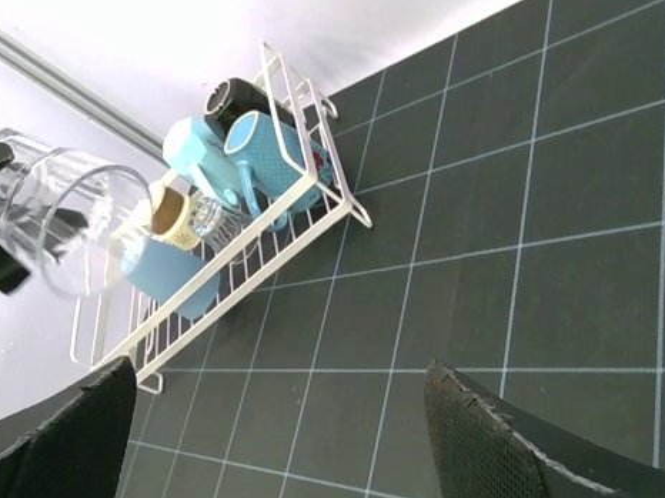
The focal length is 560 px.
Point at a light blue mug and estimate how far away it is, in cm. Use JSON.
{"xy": [193, 149], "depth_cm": 69.4}
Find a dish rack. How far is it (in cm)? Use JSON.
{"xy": [117, 323], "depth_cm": 95.6}
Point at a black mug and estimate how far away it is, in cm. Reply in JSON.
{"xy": [234, 97], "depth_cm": 63.5}
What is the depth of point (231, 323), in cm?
73.4
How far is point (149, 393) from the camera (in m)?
0.819
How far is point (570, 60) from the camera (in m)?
0.504
